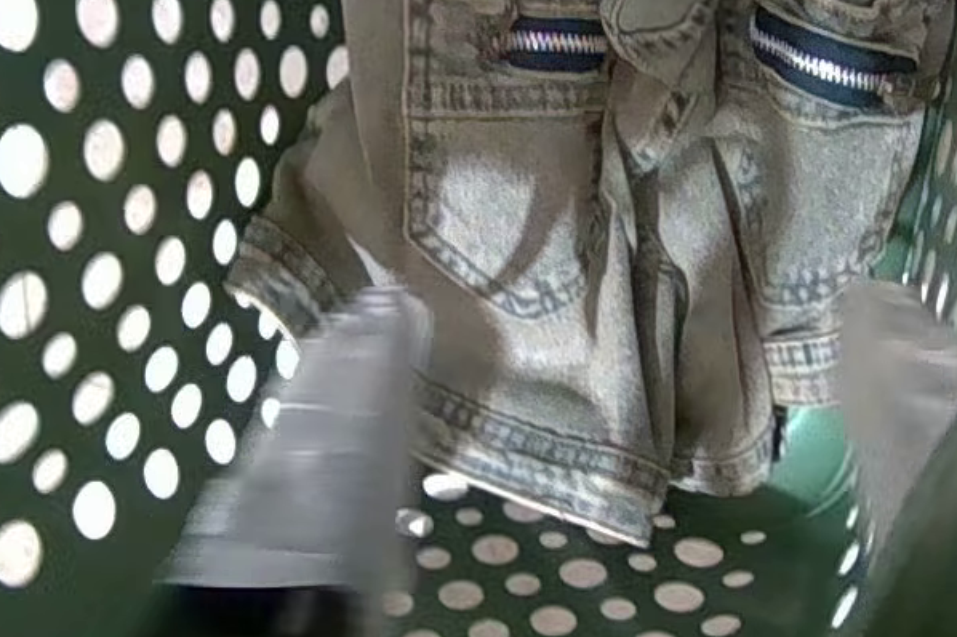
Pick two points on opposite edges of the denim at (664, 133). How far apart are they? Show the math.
Actual size ≈ 20.4 cm
Edge pixels: (350, 74), (904, 178)
Size in pixels = sqrt((904 - 350)^2 + (178 - 74)^2) = 564 px
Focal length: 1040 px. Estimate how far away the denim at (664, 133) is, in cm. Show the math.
Distance = focal length * actual size / size in pixels = 1040 * 20.4 / 564 = 37.6 cm
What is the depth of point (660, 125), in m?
0.381
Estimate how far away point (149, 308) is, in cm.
27.7
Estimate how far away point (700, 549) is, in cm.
41.6
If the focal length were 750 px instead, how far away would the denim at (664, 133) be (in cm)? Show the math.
Distance = focal length * actual size / size in pixels = 750 * 20.4 / 564 = 27.1 cm
